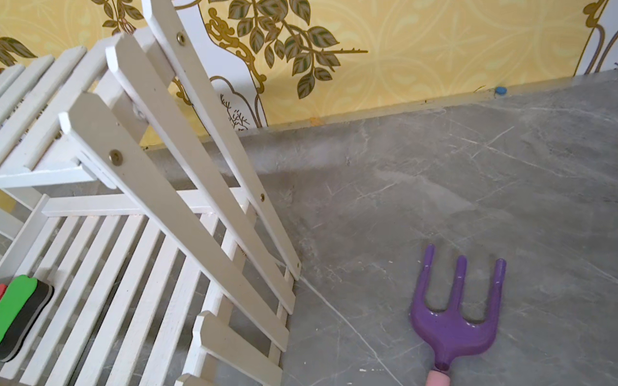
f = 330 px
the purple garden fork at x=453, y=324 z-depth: 12.6 inches
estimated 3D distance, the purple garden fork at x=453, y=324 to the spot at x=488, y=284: 2.2 inches
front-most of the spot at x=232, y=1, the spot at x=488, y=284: the spot at x=488, y=284
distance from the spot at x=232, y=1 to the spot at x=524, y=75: 16.0 inches
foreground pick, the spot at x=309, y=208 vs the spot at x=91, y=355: the spot at x=91, y=355
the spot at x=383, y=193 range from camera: 17.2 inches
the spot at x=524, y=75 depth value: 20.2 inches
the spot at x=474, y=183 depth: 16.5 inches
